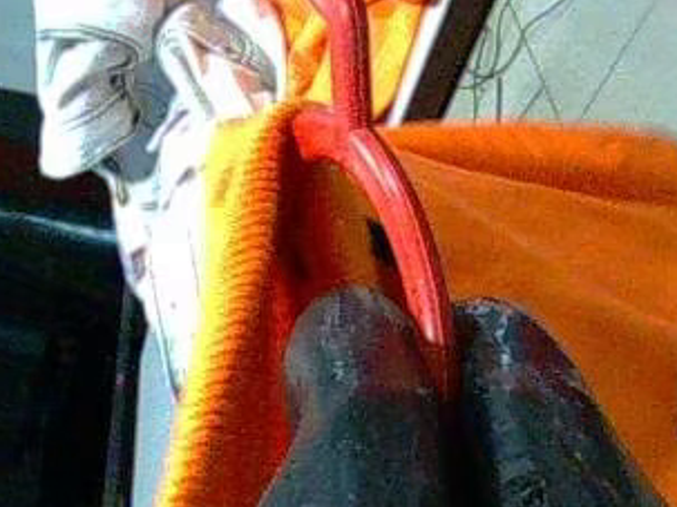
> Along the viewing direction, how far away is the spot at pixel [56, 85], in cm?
62.8
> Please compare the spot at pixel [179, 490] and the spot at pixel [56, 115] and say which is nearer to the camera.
spot at pixel [179, 490]
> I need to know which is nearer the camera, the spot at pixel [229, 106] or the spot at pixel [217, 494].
spot at pixel [217, 494]
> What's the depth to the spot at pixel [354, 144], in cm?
10.5
